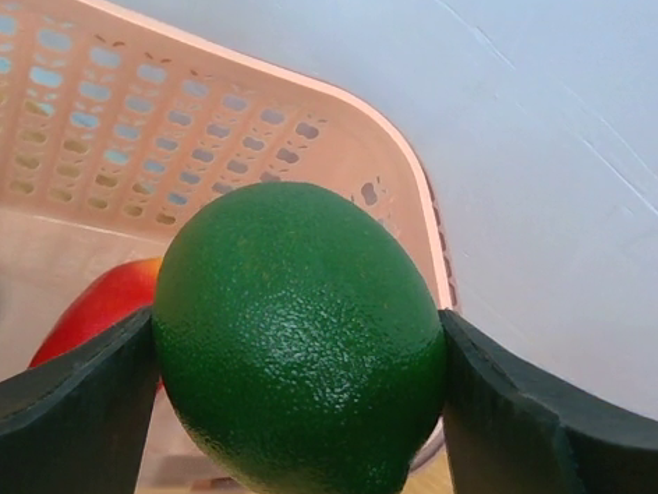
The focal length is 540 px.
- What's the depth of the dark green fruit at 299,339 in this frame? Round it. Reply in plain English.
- The camera sees the dark green fruit at 299,339 at a depth of 4 inches.
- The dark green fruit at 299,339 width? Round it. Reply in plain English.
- The dark green fruit at 299,339 is roughly 3 inches across.
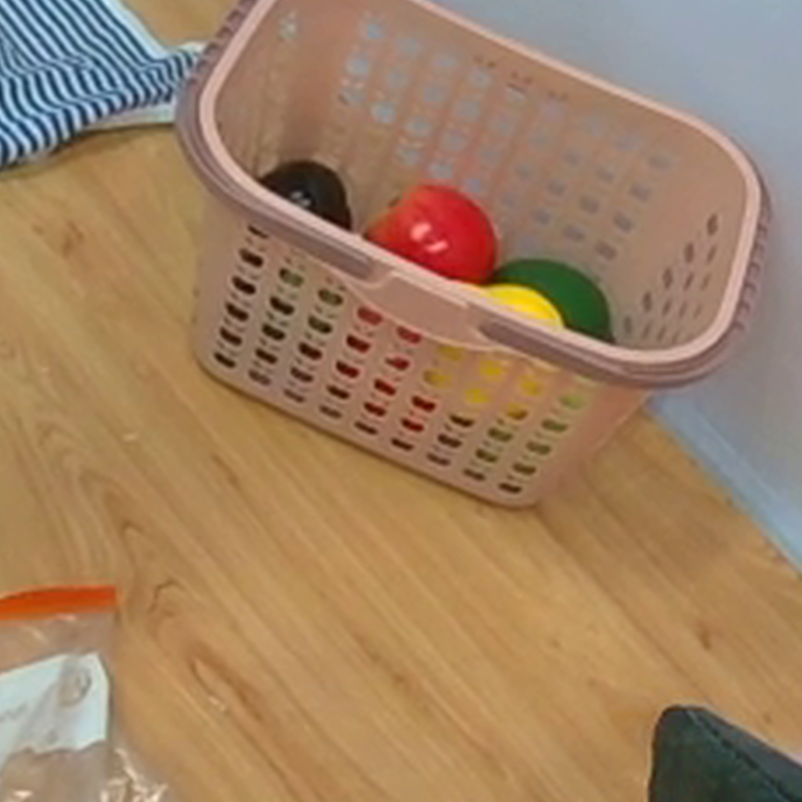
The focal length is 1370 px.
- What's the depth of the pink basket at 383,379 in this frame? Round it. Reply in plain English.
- The camera sees the pink basket at 383,379 at a depth of 29 inches.
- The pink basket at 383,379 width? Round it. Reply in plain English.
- The pink basket at 383,379 is roughly 11 inches across.
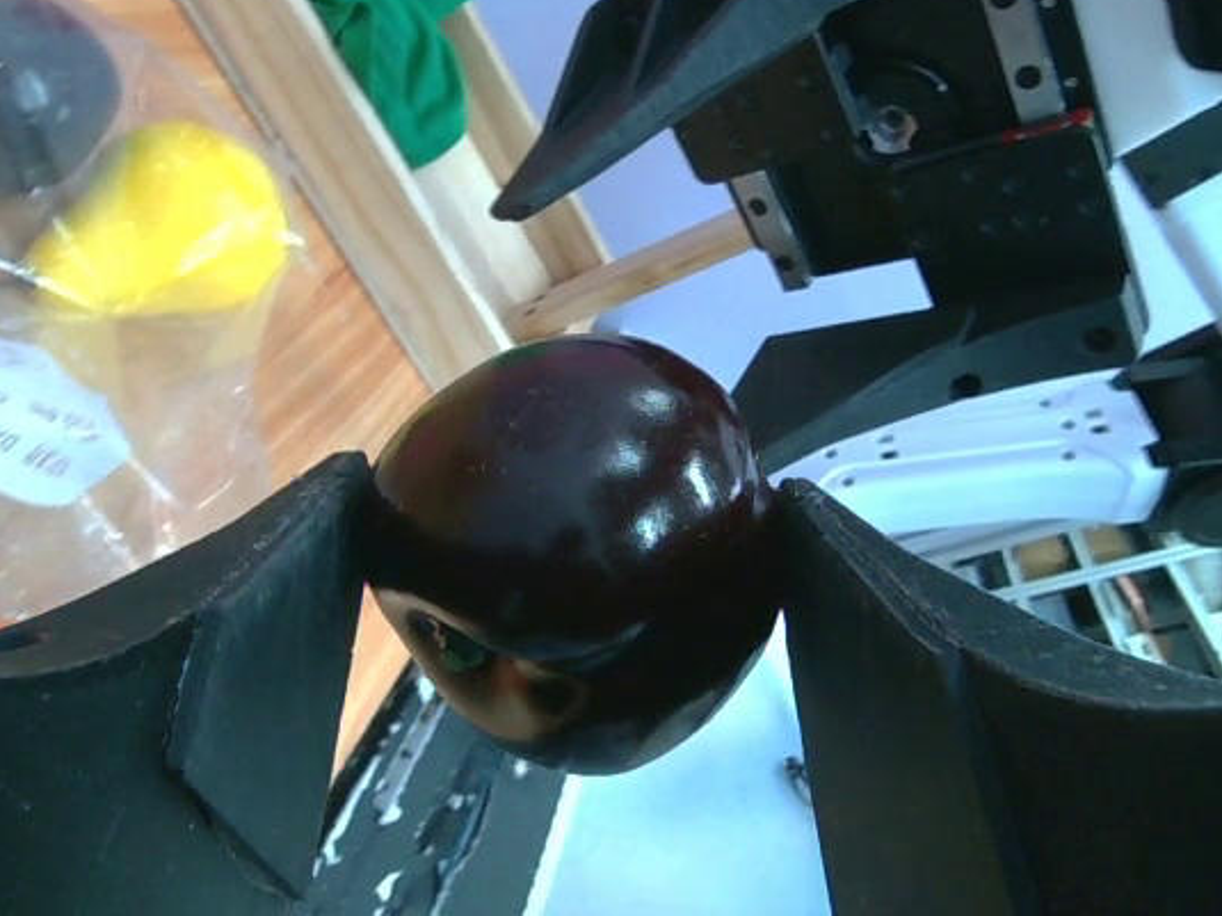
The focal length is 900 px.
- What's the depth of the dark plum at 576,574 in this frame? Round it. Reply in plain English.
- The camera sees the dark plum at 576,574 at a depth of 4 inches.
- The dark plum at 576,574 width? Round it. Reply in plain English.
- The dark plum at 576,574 is roughly 2 inches across.
